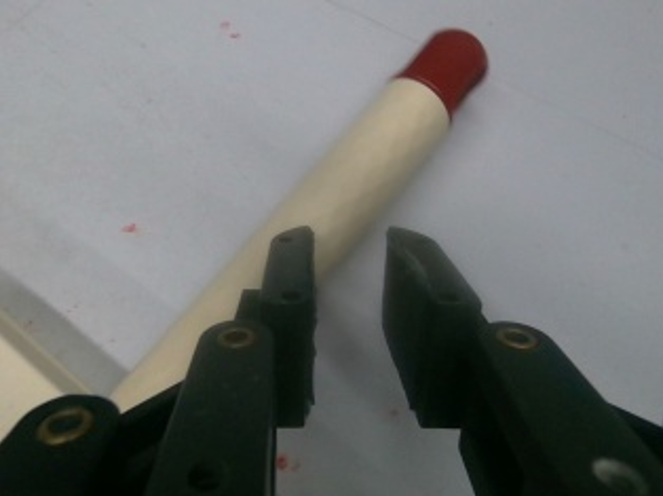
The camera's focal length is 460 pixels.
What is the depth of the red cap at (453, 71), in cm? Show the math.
Actual size ~ 2.0 cm
Endpoints: (423, 46), (472, 87)
Size in the image = sqrt((472 - 423)**2 + (87 - 46)**2) = 64 px
Depth = focal length * actual size / size in the image = 460 * 2.0 / 64 = 14.4 cm
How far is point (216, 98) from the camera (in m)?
0.152
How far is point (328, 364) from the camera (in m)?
0.123
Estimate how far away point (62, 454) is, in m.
0.054
